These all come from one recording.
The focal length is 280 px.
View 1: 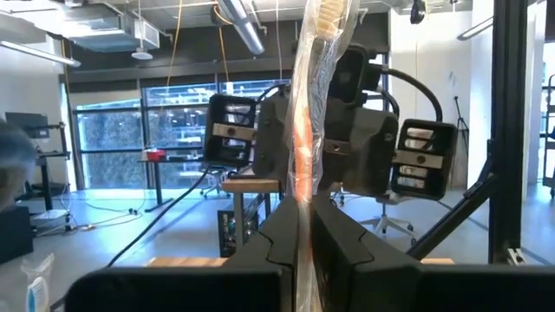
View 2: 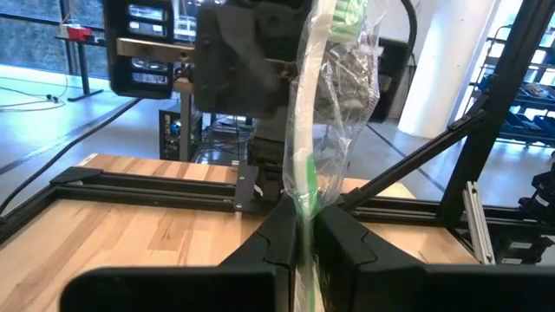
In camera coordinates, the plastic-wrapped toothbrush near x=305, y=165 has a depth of ninety-three millimetres.
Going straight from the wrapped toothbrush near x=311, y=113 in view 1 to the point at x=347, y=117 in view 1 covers one hundred ten millimetres.
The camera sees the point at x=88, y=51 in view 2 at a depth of three thousand seven hundred eighty-seven millimetres.
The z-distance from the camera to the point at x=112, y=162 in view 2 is six hundred twenty millimetres.
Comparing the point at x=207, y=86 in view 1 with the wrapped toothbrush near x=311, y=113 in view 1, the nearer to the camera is the wrapped toothbrush near x=311, y=113 in view 1.
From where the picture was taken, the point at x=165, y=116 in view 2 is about two thousand two hundred twenty-seven millimetres away.
